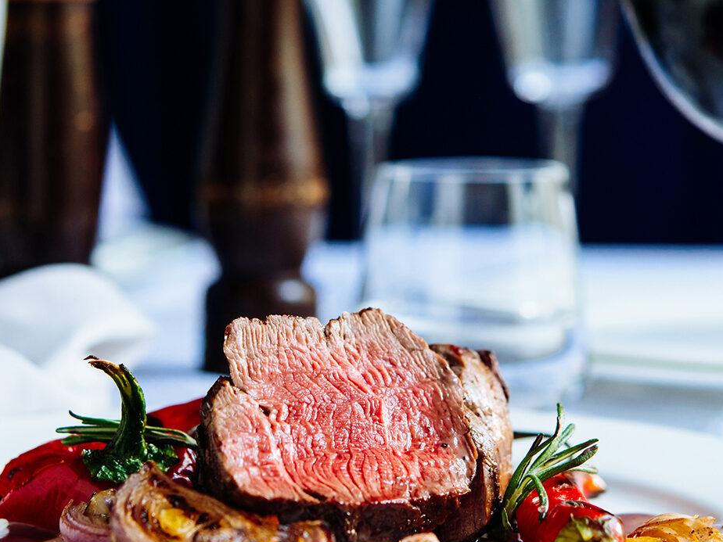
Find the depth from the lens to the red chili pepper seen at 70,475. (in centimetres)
The red chili pepper seen at 70,475 sits about 56 centimetres away.
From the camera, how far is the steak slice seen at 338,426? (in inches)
22 inches or so.
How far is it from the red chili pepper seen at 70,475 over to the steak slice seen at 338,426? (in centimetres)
I get 8 centimetres.
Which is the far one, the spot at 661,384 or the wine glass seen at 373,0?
The wine glass seen at 373,0 is further away.
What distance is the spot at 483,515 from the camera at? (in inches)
21 inches from the camera.
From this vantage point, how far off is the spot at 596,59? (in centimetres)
104 centimetres from the camera.
